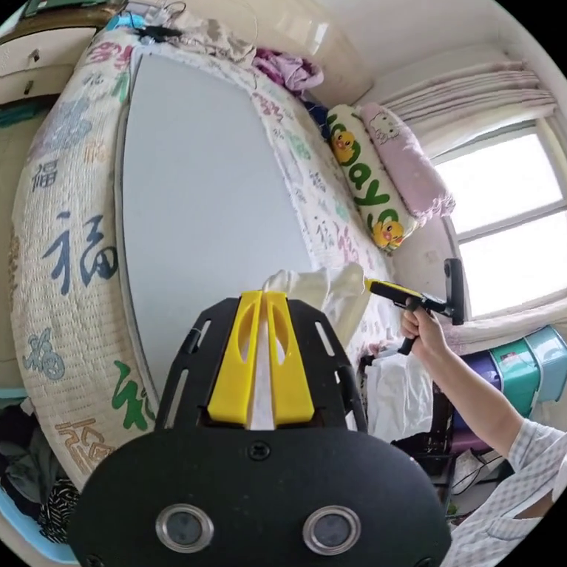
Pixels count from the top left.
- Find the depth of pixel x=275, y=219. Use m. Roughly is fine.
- 0.58 meters
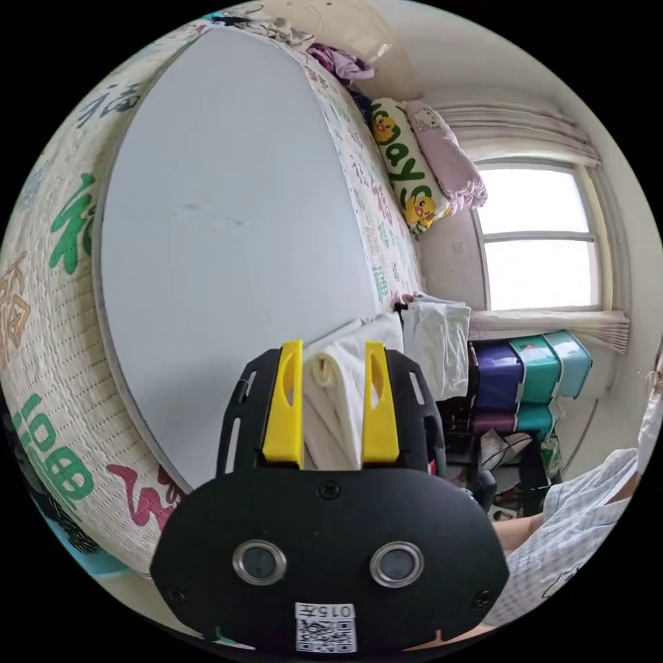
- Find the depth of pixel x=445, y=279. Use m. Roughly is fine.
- 1.69 meters
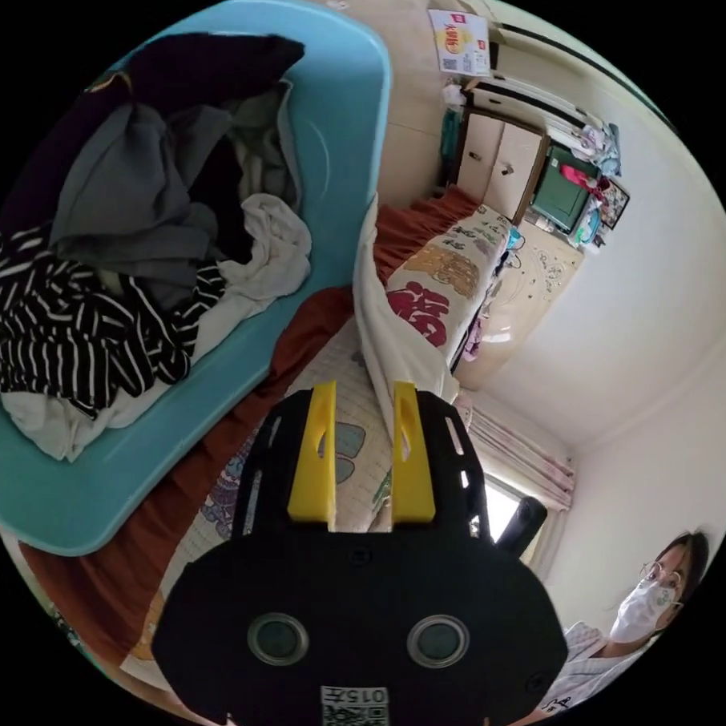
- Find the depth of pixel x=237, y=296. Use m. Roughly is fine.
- 0.39 meters
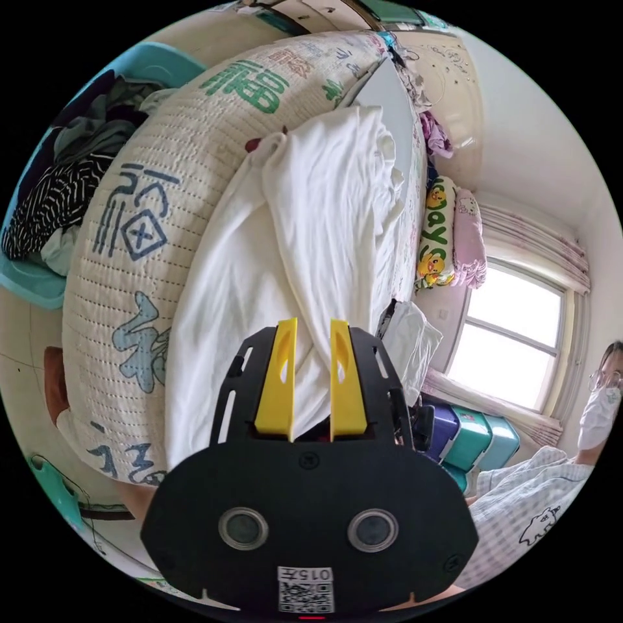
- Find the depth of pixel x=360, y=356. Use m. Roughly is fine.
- 0.09 meters
